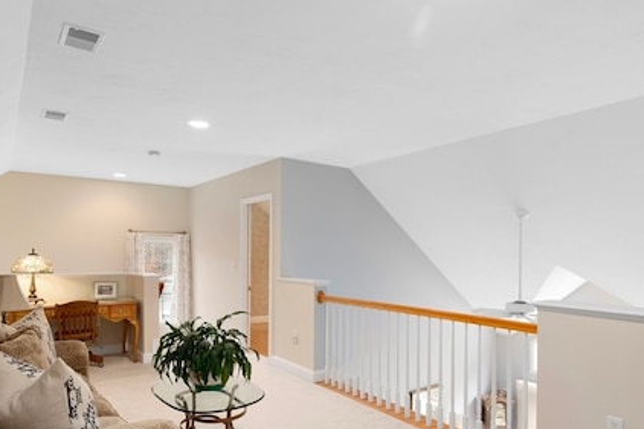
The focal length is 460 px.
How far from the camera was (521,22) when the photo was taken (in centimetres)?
226

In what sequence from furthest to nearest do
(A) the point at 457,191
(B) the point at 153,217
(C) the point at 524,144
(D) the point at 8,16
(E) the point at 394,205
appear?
1. (B) the point at 153,217
2. (E) the point at 394,205
3. (A) the point at 457,191
4. (C) the point at 524,144
5. (D) the point at 8,16

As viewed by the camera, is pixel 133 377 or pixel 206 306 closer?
pixel 133 377

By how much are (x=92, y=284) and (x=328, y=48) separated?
458 centimetres

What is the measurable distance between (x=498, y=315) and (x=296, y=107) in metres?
4.39

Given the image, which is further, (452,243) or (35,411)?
(452,243)

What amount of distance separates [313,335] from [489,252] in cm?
244

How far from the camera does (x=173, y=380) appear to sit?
3.00 meters

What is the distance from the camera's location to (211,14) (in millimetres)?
2225

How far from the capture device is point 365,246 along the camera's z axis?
581 cm

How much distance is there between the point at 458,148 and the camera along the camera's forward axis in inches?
177

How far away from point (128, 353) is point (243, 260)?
5.89ft

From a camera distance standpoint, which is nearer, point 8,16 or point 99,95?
point 8,16

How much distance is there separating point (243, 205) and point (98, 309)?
2058mm

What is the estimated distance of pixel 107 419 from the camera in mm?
2170

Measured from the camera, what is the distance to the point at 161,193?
7325mm

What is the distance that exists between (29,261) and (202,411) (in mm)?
4234

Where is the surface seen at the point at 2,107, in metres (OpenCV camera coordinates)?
(-2.26, -0.75, 3.34)

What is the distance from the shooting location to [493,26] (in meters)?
2.30

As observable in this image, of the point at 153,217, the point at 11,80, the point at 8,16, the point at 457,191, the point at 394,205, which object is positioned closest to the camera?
the point at 8,16

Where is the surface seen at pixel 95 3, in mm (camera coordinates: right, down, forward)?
(-1010, -932, 2135)

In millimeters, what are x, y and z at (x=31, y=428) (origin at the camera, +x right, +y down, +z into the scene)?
(-977, 721, 1497)

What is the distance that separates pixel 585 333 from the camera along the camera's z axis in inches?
94.0
